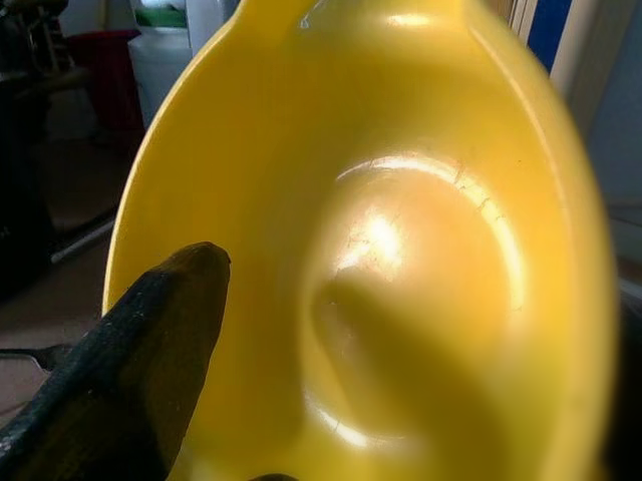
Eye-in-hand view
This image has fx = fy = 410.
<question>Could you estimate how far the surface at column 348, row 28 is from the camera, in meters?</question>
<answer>0.092</answer>
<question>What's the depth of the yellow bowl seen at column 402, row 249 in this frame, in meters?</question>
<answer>0.107</answer>
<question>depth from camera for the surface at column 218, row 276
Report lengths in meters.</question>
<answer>0.087</answer>
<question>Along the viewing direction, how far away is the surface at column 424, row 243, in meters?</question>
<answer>0.102</answer>
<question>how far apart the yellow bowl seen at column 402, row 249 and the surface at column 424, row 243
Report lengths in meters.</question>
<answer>0.007</answer>
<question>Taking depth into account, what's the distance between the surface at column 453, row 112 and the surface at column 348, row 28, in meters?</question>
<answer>0.031</answer>
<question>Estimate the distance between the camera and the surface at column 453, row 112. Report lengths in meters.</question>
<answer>0.089</answer>
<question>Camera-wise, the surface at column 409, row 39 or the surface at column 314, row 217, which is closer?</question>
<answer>surface at column 409, row 39</answer>
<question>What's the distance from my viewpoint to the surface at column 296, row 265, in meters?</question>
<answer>0.127</answer>
